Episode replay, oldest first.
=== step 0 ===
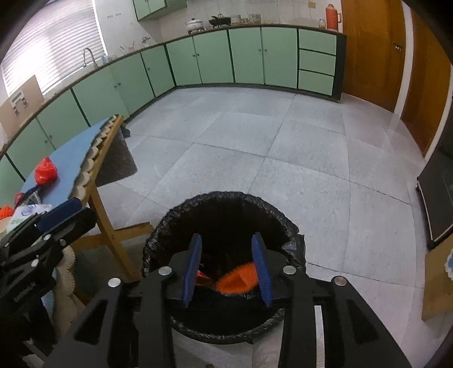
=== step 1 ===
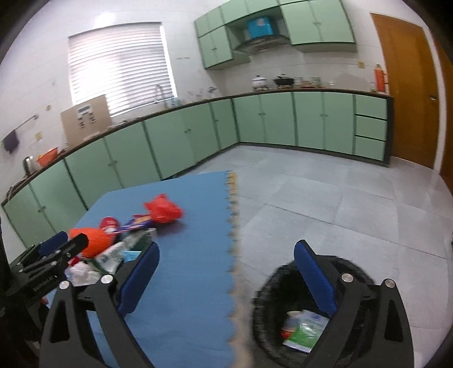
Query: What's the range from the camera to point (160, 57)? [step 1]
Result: About 176.8 centimetres from the camera.
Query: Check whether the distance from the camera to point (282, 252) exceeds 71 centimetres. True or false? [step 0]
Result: False.
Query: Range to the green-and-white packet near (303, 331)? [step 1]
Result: It's about 38.5 centimetres away.
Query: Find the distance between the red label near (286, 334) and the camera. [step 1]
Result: Depth: 42.7 centimetres.
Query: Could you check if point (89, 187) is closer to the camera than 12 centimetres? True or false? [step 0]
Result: False.
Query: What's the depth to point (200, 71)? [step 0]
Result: Approximately 176.2 centimetres.
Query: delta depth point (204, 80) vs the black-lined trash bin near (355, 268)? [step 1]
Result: 204.4 centimetres farther.
